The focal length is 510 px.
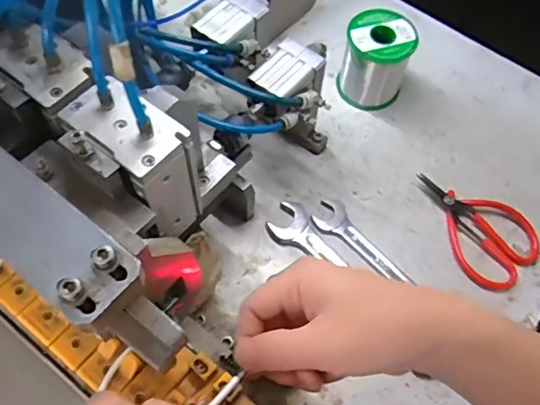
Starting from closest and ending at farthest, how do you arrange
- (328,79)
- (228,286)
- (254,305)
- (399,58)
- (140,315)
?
(140,315), (254,305), (228,286), (399,58), (328,79)

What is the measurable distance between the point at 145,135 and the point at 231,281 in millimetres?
195

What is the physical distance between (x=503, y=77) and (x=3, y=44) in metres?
0.526

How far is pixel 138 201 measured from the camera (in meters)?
0.309

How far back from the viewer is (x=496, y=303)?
45.4cm

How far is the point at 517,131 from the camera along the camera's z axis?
0.574 meters

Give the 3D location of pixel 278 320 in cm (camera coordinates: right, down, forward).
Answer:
(0.5, 7.1, 30.5)

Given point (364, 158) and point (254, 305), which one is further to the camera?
point (364, 158)

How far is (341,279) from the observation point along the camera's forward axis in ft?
0.914

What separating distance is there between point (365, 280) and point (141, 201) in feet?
0.458

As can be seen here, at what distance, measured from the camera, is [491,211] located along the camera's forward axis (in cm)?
49.5

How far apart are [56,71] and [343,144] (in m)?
0.302

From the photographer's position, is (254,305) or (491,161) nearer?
(254,305)

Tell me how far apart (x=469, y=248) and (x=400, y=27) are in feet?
0.763

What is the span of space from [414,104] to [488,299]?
0.234 meters

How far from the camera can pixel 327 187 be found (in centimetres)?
51.3

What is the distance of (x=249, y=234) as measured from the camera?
48.5 cm

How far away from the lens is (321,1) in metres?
0.655

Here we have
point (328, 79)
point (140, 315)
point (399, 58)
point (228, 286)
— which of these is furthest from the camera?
point (328, 79)

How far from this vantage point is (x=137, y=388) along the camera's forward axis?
0.930 feet

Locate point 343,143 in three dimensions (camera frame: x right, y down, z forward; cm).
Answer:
(7.7, -6.1, 54.4)

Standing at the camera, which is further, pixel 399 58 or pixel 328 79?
pixel 328 79

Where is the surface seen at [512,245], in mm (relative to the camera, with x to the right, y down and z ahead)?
(229, 41, 483)
